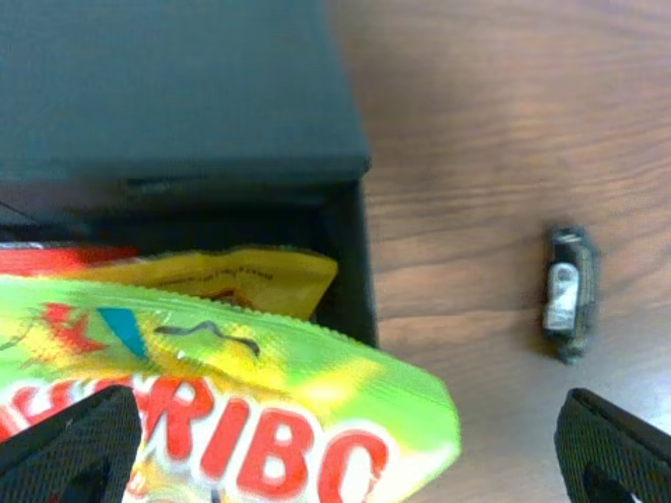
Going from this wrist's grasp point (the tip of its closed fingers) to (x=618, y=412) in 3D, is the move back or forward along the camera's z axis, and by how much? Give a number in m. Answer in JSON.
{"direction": "back", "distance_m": 0.018}

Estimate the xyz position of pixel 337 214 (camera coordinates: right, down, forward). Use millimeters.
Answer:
(1, -15, 188)

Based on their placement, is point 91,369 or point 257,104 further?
point 257,104

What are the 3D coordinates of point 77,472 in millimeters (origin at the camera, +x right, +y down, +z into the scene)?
(-45, 39, 79)

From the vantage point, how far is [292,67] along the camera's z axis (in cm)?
17.3

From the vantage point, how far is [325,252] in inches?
8.07

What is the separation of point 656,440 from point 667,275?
30.2 centimetres

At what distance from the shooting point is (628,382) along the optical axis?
0.292 m

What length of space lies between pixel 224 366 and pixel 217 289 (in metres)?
0.057

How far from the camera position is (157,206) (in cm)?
17.3

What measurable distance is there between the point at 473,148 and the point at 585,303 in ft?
0.366

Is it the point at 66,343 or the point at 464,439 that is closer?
the point at 66,343

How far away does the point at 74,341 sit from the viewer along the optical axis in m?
0.125

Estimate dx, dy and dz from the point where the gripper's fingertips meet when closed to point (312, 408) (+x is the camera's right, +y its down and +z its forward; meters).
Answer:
(-0.008, 0.011, 0.034)

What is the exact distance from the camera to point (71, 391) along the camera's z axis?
12.5cm

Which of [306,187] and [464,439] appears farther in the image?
[464,439]

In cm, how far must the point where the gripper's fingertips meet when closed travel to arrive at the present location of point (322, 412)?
3.6

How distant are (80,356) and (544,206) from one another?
260 mm

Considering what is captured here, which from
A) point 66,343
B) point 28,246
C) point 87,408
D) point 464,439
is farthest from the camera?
point 464,439

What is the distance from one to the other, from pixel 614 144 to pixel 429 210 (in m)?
0.151

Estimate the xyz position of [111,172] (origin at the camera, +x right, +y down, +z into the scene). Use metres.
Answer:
(-0.067, -0.024, 0.137)

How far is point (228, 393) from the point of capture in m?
0.129

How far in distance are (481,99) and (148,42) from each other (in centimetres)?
19.0

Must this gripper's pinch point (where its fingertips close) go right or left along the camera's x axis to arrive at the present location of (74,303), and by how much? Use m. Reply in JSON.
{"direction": "left", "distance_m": 0.074}

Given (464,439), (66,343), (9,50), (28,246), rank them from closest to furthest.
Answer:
(66,343), (9,50), (28,246), (464,439)

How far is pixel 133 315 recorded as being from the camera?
127mm

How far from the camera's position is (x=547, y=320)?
268 mm
